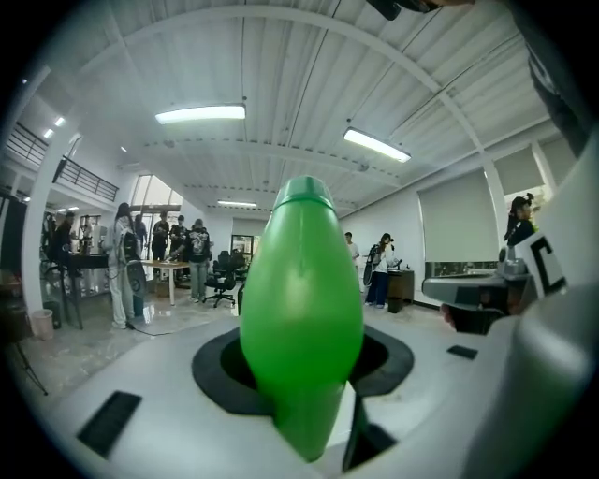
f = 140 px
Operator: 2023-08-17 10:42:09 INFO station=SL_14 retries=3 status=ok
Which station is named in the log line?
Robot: SL_14
Operator: How far is the spot at pixel (351, 201) located from the spot at pixel (391, 291) (m)?
Robot: It's about 3.17 m.
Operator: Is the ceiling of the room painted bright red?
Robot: No, it is whitish.
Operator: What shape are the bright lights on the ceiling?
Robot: Long, narrow rectangles
Operator: What's the distance from my viewpoint to the spot at pixel (391, 291) (m)?
Robot: I'd estimate 2.63 m.
Operator: Please report the distance between the lens and the green cleaner bottle at pixel (301, 318). Give it in m.
Robot: Its depth is about 0.06 m.
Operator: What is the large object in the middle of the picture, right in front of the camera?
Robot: It is a shiny green object that looks like a plastic bottle.
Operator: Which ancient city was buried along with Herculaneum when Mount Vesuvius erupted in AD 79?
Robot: The city of Pompeii was buried by the eruption.
